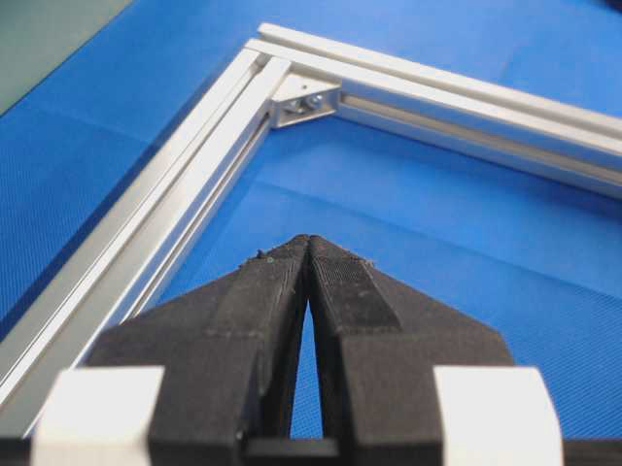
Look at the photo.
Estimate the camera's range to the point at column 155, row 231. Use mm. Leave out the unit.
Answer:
251
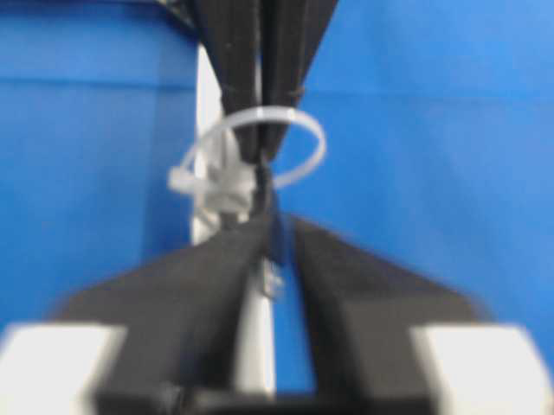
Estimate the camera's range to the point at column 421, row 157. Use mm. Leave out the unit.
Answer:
288
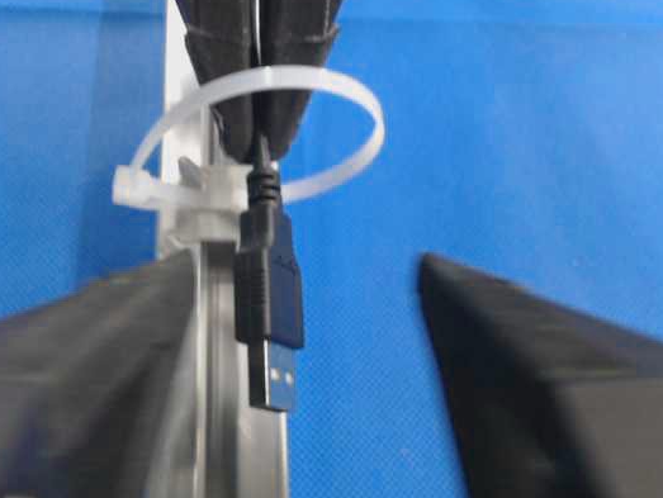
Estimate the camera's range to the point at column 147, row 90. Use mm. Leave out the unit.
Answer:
241
